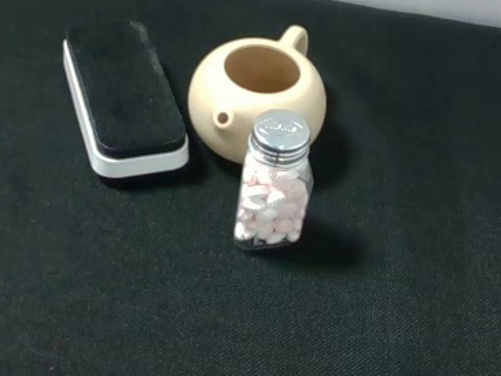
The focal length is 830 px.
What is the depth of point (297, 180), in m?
0.45
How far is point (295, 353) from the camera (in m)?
0.45
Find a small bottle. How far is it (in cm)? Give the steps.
Pixel: (277, 177)
Edges: (241, 176), (312, 186)
Size in pixels = sqrt((312 - 241)**2 + (186 - 176)**2) = 72 px
Actual size ~ 4.0 cm
Depth = focal length * actual size / size in pixels = 830 * 4.0 / 72 = 46.1 cm
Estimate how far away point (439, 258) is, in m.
0.51
